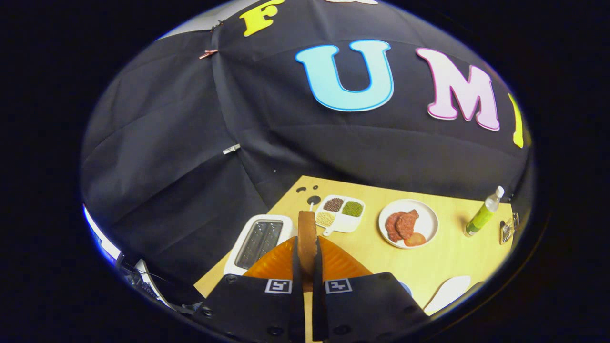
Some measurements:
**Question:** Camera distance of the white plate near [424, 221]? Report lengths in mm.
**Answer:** 394 mm.

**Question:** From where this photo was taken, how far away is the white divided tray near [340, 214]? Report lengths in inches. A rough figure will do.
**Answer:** 20 in.

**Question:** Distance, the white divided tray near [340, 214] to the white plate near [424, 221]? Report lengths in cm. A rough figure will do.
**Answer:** 29 cm.

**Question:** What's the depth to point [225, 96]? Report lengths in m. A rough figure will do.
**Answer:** 0.64 m.

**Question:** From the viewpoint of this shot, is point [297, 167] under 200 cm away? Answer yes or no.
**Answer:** Yes.

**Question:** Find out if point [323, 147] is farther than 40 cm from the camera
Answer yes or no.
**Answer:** Yes.

